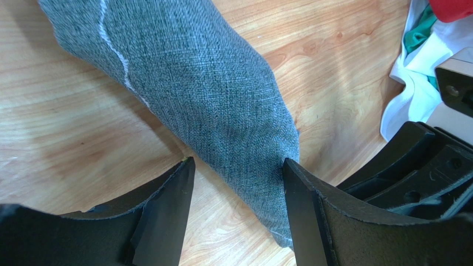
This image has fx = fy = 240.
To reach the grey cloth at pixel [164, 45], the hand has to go left.
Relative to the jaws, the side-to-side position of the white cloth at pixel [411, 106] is 21.5 centimeters right.
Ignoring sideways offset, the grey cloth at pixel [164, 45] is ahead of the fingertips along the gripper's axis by 1.8 centimeters.
